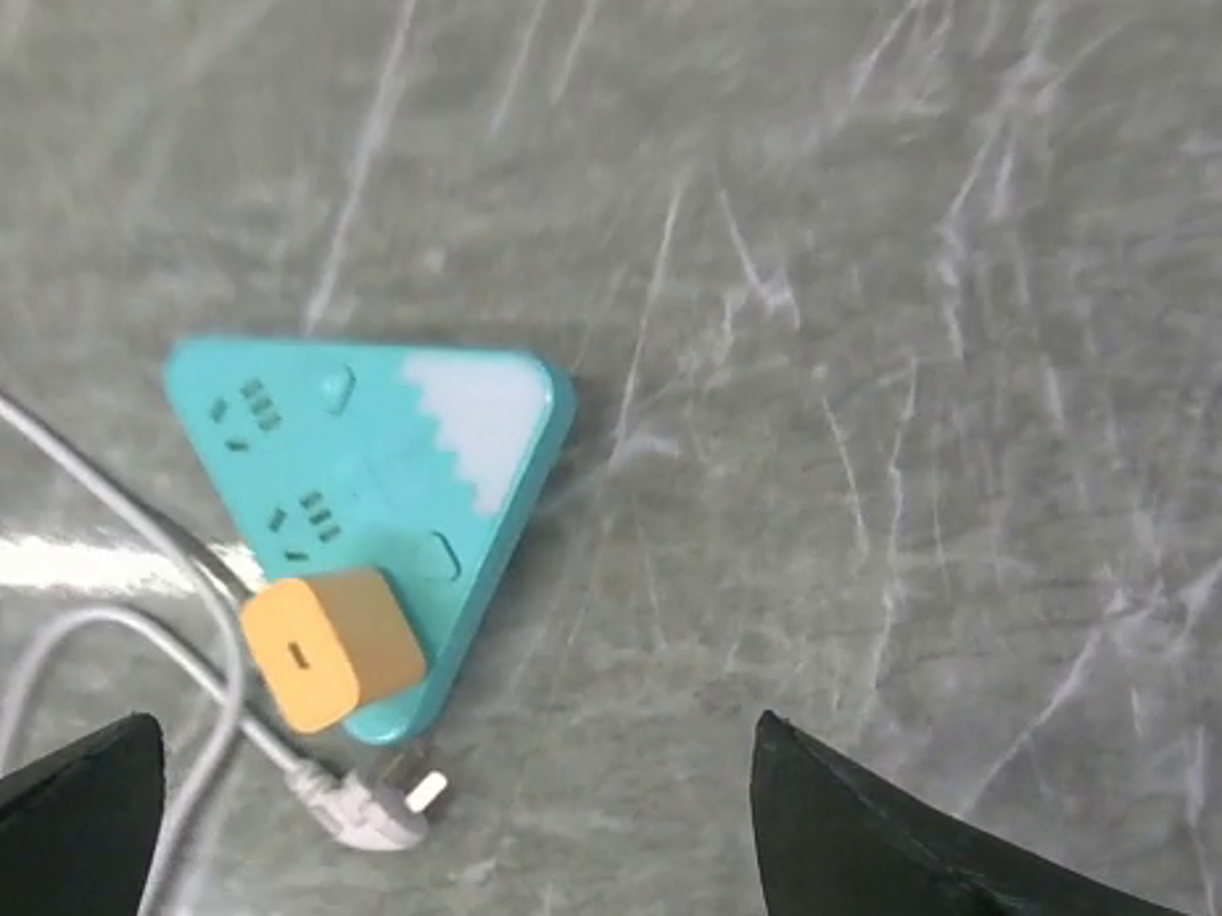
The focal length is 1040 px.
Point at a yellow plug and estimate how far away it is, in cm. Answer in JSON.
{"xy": [336, 648], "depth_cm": 28.7}
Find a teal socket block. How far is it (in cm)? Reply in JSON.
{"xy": [399, 460], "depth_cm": 32.6}
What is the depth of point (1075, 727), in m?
0.349
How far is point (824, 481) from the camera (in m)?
0.357
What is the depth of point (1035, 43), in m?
0.350
